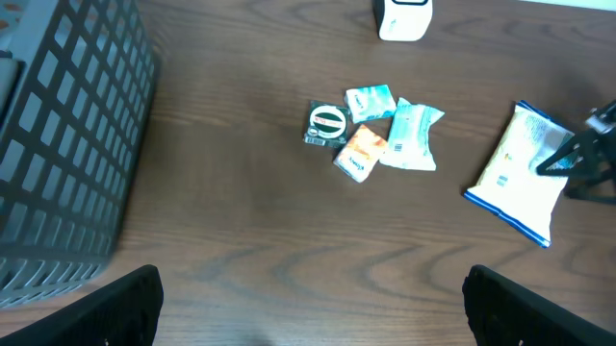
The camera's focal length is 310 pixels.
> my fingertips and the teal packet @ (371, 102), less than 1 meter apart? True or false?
true
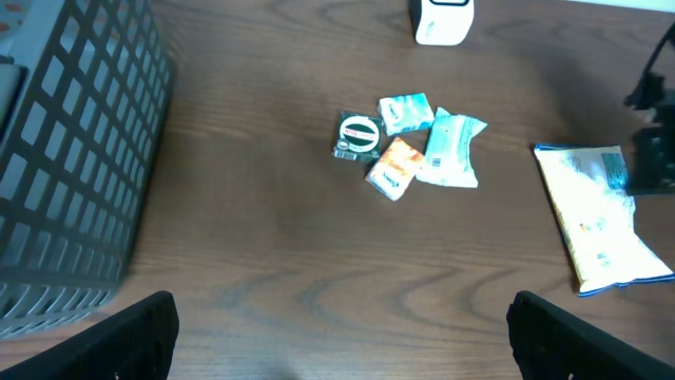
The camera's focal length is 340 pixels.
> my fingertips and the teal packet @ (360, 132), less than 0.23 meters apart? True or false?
false
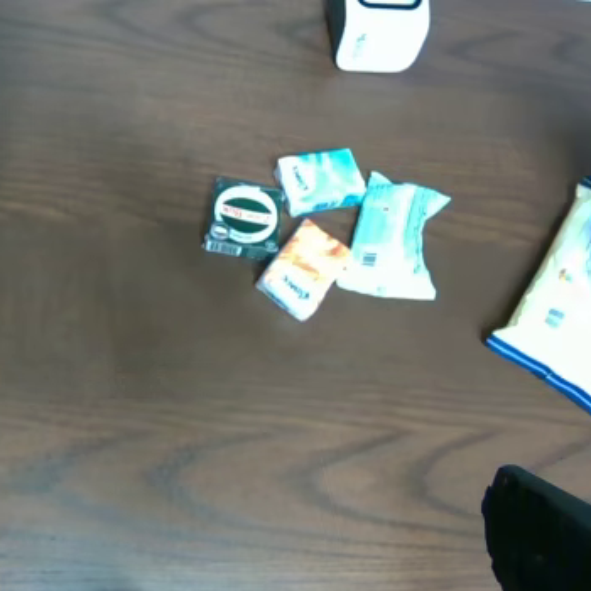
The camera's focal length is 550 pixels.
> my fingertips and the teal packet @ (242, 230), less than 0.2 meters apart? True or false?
false
